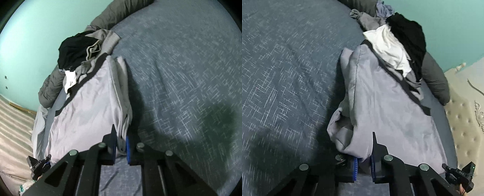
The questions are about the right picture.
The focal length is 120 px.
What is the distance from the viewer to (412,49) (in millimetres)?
482

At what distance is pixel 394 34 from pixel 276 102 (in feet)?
1.867

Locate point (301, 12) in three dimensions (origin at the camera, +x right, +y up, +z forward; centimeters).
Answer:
(-18.0, 25.7, 23.9)

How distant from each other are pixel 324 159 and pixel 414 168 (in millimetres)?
120

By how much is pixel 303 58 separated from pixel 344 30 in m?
0.232

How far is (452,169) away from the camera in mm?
283

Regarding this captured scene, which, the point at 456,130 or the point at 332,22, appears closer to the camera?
the point at 332,22

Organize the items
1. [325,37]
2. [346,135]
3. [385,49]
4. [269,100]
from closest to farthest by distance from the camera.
1. [346,135]
2. [269,100]
3. [325,37]
4. [385,49]

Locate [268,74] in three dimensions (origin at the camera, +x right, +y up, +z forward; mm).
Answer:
(-136, 36, 127)

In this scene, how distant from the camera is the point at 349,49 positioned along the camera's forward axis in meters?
0.294

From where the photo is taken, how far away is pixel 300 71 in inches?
6.71

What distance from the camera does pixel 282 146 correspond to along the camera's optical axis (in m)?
0.107

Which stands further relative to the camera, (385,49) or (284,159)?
(385,49)

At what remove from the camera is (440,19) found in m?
0.768

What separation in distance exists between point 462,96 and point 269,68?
145.7cm

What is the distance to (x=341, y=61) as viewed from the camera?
249mm

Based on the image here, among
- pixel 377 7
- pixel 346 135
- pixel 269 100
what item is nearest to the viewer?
pixel 346 135

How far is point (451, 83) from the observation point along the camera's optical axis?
1.120m

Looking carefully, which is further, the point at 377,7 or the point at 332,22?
the point at 377,7

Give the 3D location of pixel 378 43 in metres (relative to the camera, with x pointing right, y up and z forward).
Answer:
(0.064, 0.237, 0.463)

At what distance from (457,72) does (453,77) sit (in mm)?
118

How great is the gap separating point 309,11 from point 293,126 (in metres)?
0.353

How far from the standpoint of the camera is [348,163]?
0.075m
